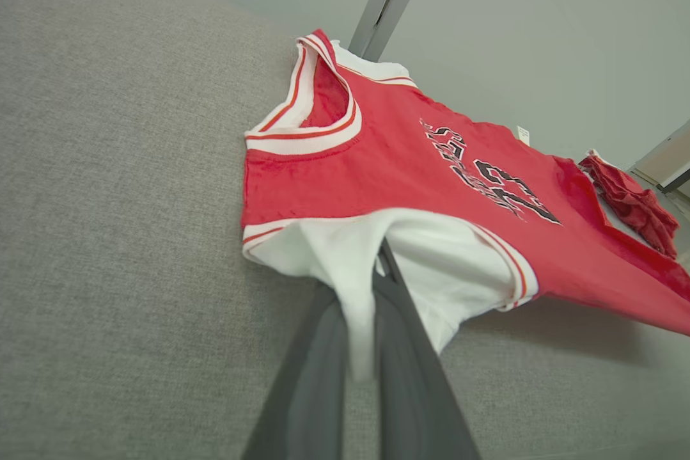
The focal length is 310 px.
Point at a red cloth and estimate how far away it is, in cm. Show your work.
Position in the image: (630, 199)
Edge pixels: (583, 160), (673, 236)
Apparent span = √((673 − 583)² + (236 − 160)²) = 118 px
Real span ≈ 18.4 cm
Depth = focal length × real span ÷ apparent span = 310 × 18.4 ÷ 118 = 48.3 cm
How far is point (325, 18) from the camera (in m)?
0.675
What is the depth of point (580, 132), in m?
0.921
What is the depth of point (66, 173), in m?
0.150
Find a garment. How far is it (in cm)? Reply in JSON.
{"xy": [375, 166], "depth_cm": 23.2}
